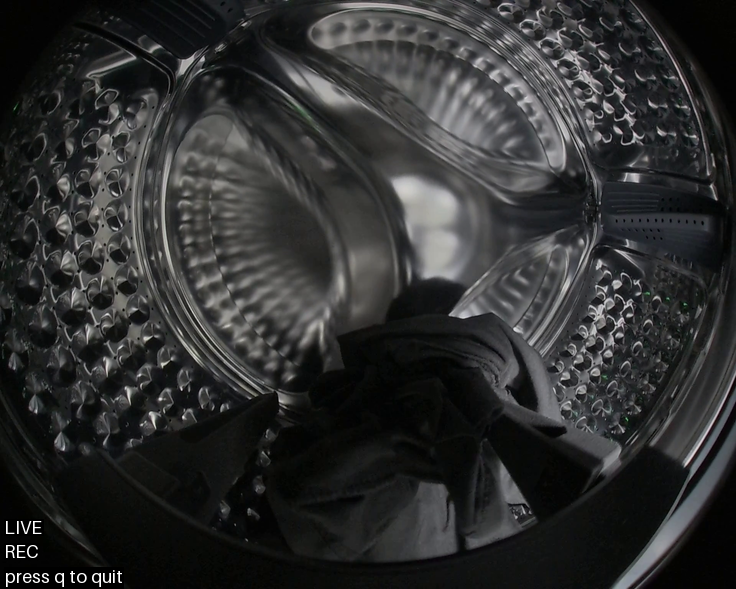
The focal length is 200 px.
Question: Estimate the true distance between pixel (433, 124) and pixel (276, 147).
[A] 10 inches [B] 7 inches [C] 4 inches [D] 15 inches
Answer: [C] 4 inches

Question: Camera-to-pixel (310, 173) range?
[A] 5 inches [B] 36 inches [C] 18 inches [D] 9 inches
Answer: [A] 5 inches

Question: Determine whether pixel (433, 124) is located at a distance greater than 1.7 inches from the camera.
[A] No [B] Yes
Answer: [B] Yes

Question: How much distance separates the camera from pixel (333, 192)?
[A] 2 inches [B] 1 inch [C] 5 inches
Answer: [C] 5 inches

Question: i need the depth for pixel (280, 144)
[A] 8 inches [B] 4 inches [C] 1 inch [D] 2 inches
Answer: [B] 4 inches

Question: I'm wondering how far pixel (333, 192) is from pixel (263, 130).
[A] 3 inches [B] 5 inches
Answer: [A] 3 inches

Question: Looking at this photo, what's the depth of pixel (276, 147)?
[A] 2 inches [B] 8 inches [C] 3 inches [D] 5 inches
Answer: [D] 5 inches

